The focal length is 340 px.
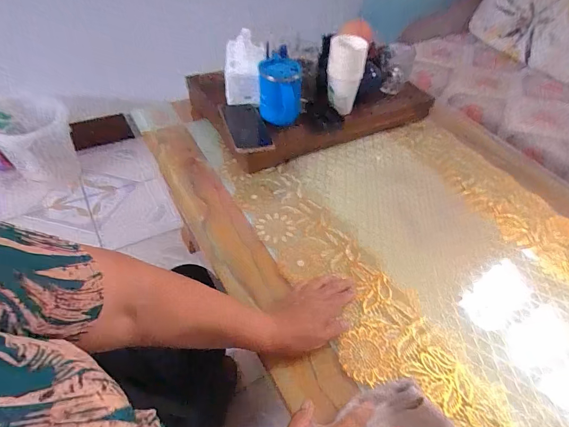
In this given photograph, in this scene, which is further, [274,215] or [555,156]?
[555,156]

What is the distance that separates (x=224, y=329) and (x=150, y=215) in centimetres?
96.0

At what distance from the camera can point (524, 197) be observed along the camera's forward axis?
69.6cm

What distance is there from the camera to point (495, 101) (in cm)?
114.7

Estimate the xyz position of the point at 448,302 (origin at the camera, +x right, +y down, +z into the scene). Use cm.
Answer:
(26.2, 14.1, 51.2)

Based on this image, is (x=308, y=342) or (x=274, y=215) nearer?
(x=308, y=342)

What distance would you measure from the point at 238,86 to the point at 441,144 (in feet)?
1.605

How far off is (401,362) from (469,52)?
4.866 feet

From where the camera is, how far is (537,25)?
1.361 meters

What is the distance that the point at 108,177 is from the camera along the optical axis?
128.8cm

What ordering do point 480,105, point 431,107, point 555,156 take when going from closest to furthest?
point 431,107
point 555,156
point 480,105

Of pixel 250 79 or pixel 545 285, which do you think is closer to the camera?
pixel 545 285

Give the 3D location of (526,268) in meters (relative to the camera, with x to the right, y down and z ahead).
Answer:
(0.429, 0.097, 0.567)

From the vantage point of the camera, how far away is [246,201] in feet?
2.141

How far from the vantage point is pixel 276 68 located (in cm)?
66.1

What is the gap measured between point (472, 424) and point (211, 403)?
2.072 ft

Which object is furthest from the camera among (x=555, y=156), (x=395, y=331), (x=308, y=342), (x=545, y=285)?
(x=555, y=156)

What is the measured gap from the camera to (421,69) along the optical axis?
4.400ft

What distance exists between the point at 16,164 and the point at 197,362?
2.976ft

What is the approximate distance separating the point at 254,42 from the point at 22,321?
27.94 inches

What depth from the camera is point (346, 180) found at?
697mm

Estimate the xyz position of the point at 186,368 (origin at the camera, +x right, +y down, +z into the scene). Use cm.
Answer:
(-25.0, 40.1, 84.9)

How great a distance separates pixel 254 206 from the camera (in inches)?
25.49
